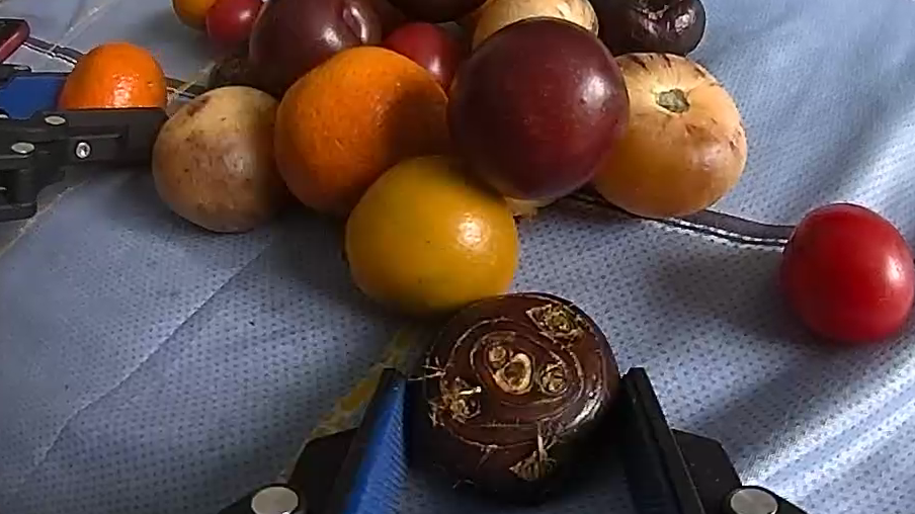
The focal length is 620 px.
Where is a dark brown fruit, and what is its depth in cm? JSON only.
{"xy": [521, 376], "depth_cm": 11.0}
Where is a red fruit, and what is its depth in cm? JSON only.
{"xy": [847, 275], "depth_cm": 11.9}
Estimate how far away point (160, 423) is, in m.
0.12
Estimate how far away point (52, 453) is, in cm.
11.5
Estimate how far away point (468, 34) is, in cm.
18.6
